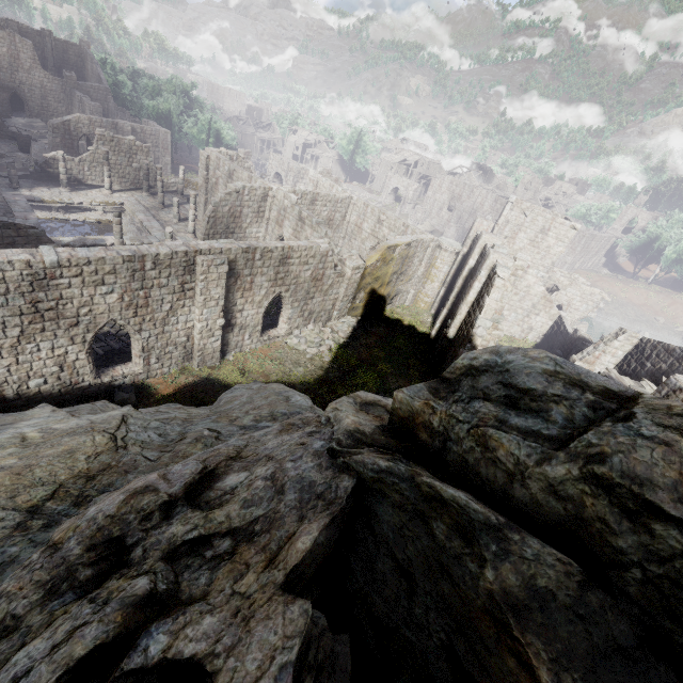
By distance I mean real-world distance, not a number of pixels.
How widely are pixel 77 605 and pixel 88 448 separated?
9.11ft

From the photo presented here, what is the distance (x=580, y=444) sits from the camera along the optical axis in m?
2.03

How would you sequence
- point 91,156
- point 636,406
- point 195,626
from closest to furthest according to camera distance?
point 195,626
point 636,406
point 91,156

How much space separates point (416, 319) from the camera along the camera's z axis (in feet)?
94.5

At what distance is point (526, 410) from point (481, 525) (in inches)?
33.4

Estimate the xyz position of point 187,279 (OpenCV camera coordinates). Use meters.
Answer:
(-6.76, -2.74, 14.96)

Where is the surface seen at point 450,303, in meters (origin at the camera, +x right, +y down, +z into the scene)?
(8.01, -2.78, 25.02)

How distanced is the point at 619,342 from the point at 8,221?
33.5 meters

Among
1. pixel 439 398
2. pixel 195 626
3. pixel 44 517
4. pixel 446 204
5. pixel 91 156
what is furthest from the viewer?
pixel 446 204

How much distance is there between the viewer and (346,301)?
78.6ft

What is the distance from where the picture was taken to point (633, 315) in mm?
51375

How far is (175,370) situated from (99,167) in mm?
30198

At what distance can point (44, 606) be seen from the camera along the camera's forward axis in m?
1.87

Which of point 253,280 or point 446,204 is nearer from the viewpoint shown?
point 253,280

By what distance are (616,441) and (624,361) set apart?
23397 millimetres

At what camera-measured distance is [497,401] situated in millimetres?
2523

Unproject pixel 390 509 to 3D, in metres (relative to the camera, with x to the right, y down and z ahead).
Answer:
(0.36, 1.24, 2.51)

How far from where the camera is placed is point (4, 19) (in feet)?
165

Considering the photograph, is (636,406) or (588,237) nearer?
(636,406)

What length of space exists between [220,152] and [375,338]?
23.2 m

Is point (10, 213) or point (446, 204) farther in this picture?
point (446, 204)

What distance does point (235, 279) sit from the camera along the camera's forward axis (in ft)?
54.9

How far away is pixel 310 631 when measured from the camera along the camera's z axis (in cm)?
173
